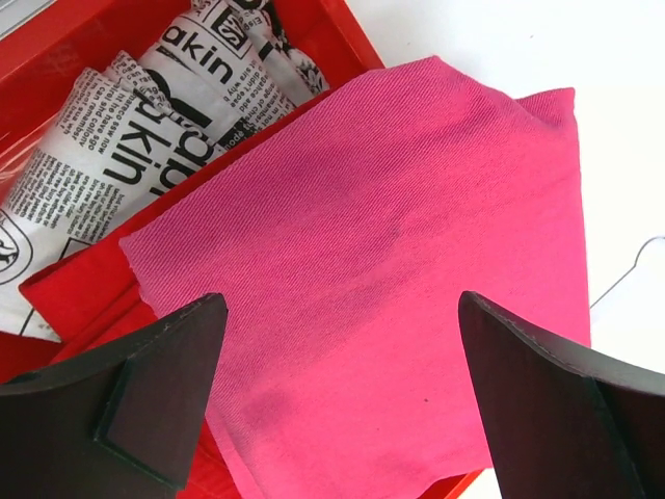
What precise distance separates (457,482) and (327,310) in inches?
9.42

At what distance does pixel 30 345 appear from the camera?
0.23 m

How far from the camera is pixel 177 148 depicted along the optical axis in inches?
9.23

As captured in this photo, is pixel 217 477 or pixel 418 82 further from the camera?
pixel 217 477

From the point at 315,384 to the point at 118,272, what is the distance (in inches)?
4.81

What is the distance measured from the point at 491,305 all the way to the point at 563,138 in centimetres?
14.1

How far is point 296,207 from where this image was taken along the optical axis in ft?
0.61

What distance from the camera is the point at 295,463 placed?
0.766ft

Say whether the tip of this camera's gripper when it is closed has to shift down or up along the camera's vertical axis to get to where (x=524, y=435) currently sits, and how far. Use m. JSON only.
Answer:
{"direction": "down", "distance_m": 0.024}

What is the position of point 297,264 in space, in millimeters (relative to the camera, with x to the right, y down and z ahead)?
(-19, 7, 195)

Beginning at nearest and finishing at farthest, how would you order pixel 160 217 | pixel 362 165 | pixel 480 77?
pixel 160 217
pixel 362 165
pixel 480 77

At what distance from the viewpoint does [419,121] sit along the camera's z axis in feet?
0.61

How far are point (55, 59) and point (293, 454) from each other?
0.809ft

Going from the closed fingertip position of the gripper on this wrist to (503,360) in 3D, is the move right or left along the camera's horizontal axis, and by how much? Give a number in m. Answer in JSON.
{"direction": "right", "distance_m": 0.043}

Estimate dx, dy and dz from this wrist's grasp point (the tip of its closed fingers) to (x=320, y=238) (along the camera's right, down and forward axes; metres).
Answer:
(-0.009, -0.025, 0.044)

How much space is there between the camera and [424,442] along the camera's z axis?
10.82 inches

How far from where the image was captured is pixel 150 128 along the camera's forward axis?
8.89 inches

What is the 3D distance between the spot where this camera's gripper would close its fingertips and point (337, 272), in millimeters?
55

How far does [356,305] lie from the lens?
0.709 ft

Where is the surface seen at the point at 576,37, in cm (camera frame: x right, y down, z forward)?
(22.8, -20.3, 38.4)

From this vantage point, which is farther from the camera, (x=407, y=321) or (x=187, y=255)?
(x=407, y=321)

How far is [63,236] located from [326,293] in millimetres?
156

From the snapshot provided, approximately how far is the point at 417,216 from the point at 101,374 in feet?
0.52

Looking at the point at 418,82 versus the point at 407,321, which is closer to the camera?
the point at 418,82

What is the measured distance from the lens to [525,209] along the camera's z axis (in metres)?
0.22

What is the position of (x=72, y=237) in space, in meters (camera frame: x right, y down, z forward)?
(-0.154, -0.007, 0.233)

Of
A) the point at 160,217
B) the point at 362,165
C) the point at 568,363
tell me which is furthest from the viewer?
the point at 362,165
